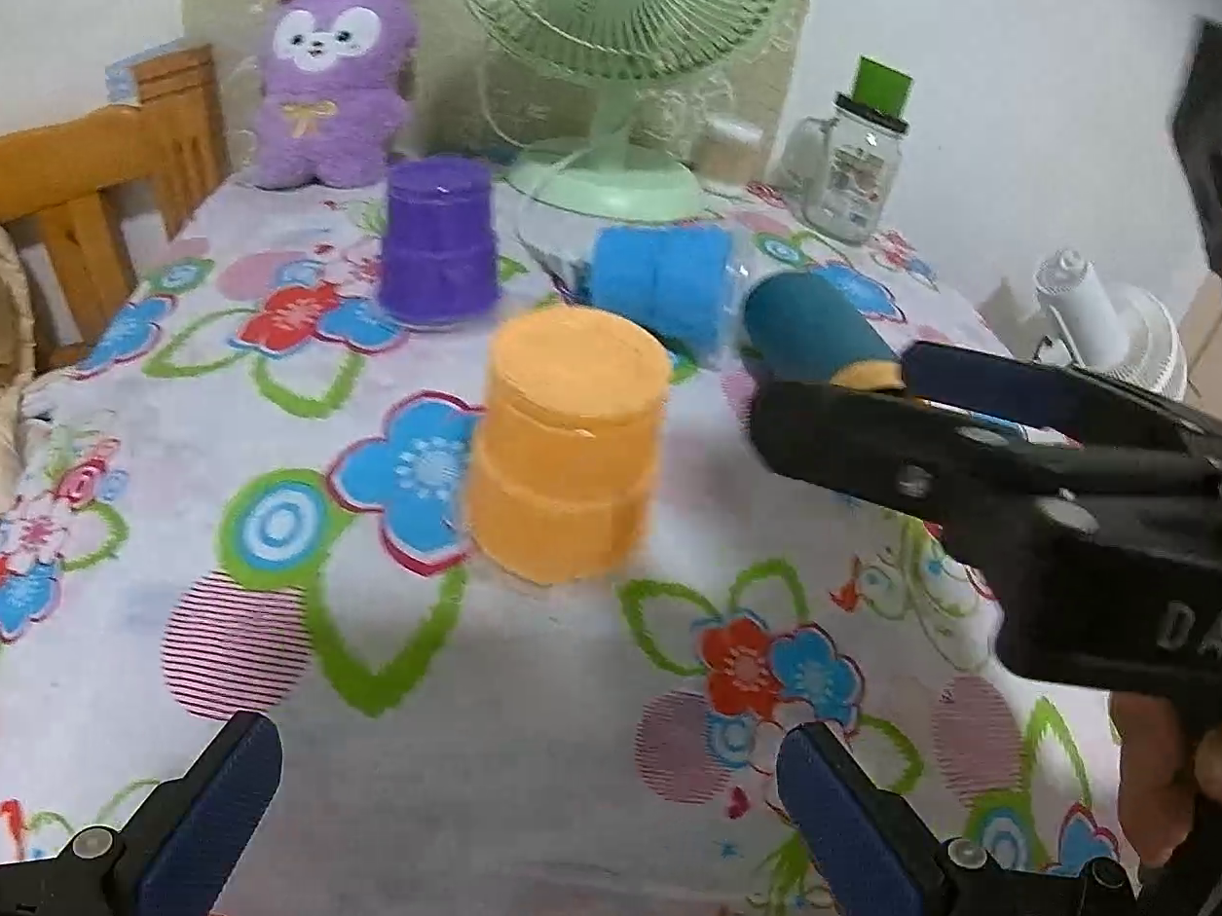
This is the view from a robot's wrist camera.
The distance between the lens and the wooden chair near (85, 155) is 0.369 m.
In the real world, the longest dimension of the orange cup near (568, 441) is about 0.092 m.
The purple plush toy near (334, 76) appears at a camera distance of 0.344 m.
The breadth of the orange cup near (568, 441) is about 0.056 m.
Of the purple cup near (438, 241) and the flowered tablecloth near (422, 791), the camera is closer to the flowered tablecloth.
